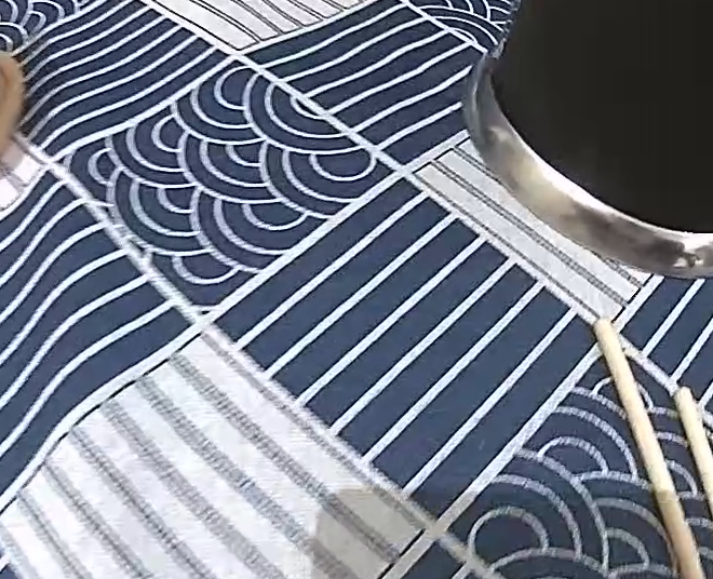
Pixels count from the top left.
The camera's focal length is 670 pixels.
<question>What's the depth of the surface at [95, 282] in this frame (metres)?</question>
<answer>0.165 m</answer>
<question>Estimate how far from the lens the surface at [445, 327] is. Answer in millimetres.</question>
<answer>167 mm</answer>
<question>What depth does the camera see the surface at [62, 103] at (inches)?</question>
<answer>7.9 in</answer>
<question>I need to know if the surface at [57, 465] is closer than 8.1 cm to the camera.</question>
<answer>no</answer>
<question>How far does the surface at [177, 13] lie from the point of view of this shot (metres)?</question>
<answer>0.231 m</answer>
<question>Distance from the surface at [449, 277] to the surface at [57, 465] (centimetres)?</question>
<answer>10.9 cm</answer>
